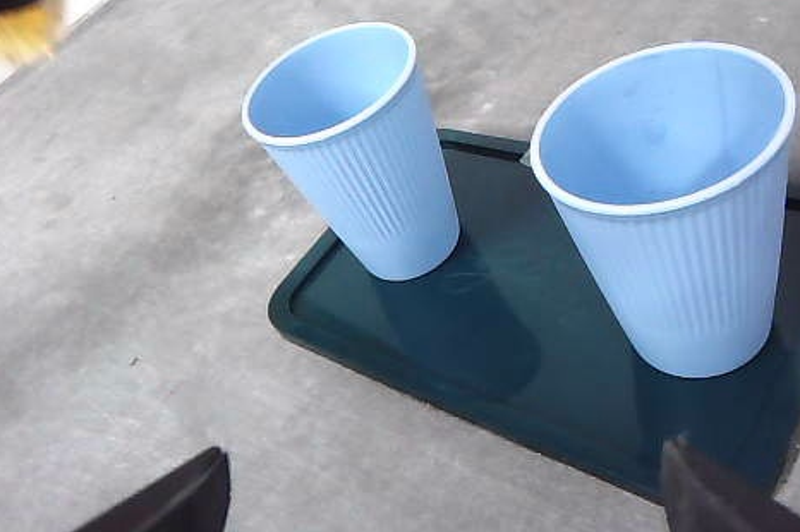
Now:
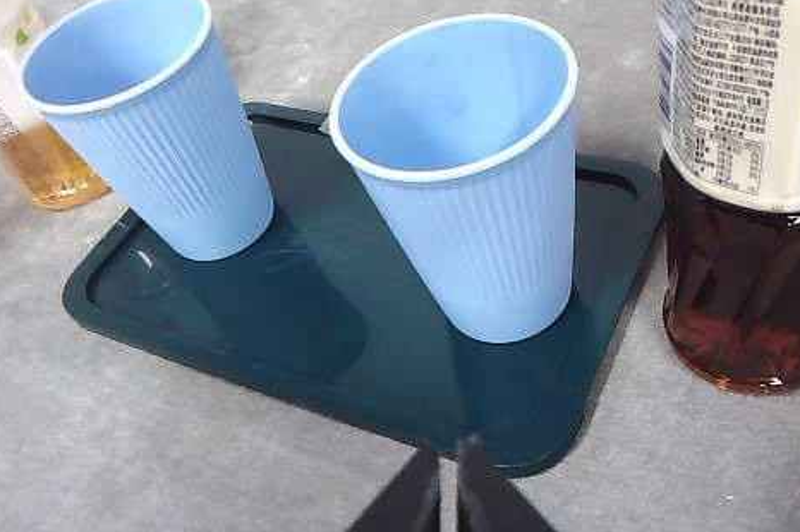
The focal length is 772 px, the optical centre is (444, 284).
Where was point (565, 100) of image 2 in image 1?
[783, 132]
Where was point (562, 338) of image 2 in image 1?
[761, 378]
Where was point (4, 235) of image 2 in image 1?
[217, 251]
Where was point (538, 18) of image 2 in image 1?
[736, 40]
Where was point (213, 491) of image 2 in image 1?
[401, 504]
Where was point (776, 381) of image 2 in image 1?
out of view
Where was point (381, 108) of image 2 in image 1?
[580, 139]
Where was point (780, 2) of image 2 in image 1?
out of view
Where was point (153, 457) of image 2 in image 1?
[346, 466]
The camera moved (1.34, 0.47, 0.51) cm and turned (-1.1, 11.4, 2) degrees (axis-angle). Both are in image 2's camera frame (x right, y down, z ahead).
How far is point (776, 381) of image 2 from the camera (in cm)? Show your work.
In image 1: out of view, so can't triangulate
Estimated depth ≈ 27.5 cm
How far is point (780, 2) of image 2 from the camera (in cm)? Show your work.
In image 1: out of view, so can't triangulate
Estimated depth ≈ 16.2 cm
